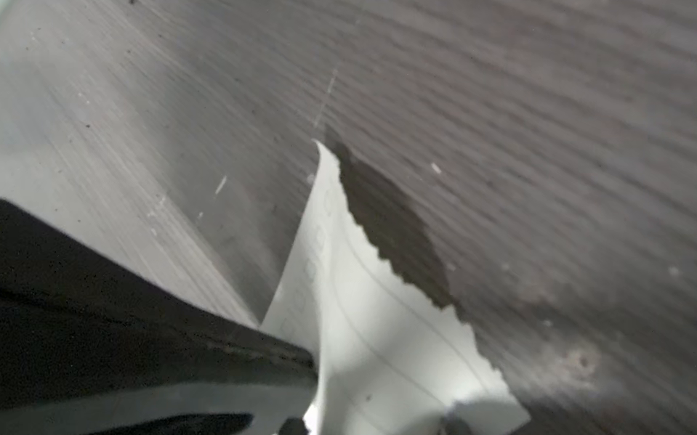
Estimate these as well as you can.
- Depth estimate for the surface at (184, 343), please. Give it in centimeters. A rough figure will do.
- 11 cm.
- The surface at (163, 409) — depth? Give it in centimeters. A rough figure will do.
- 10 cm.
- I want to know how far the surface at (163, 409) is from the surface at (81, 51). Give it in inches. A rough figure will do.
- 6 in.
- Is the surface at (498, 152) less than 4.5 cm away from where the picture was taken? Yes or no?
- No.
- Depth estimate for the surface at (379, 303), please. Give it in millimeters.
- 106 mm.
